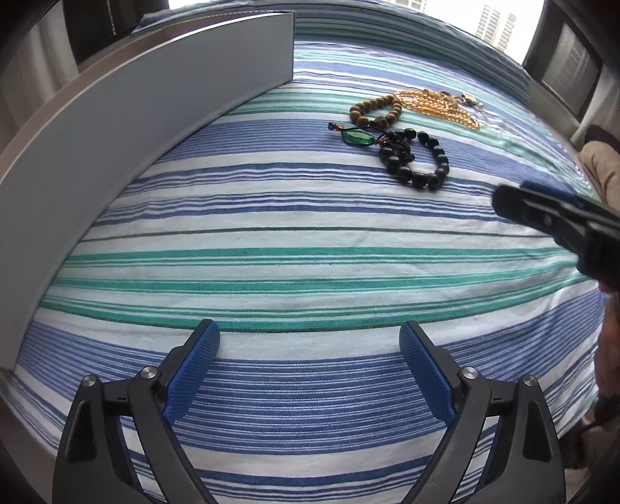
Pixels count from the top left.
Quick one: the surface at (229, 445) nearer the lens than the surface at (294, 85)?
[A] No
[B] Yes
[B]
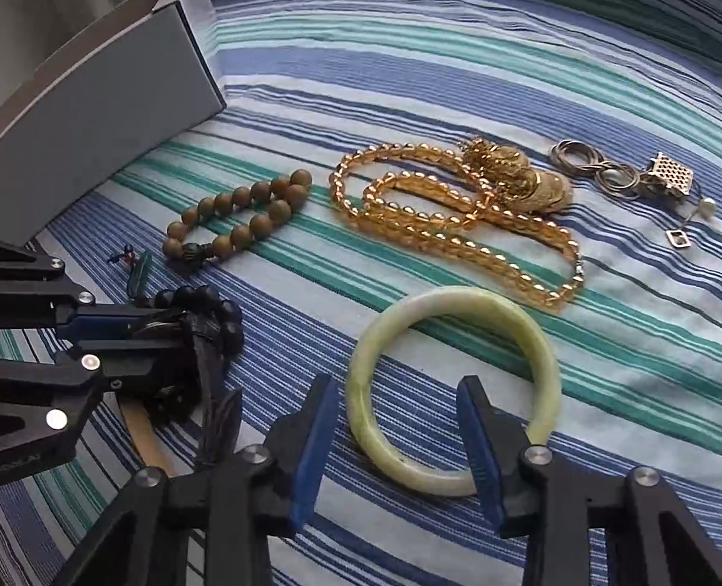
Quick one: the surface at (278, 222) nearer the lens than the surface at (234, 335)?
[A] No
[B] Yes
[A]
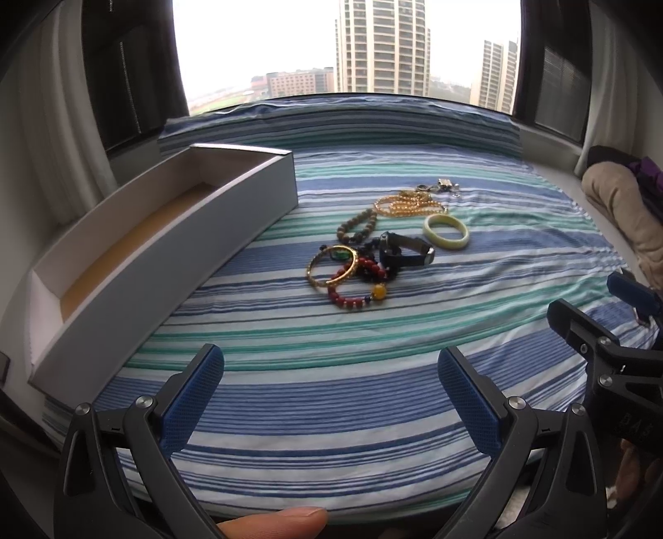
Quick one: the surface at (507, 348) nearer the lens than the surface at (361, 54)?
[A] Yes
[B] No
[A]
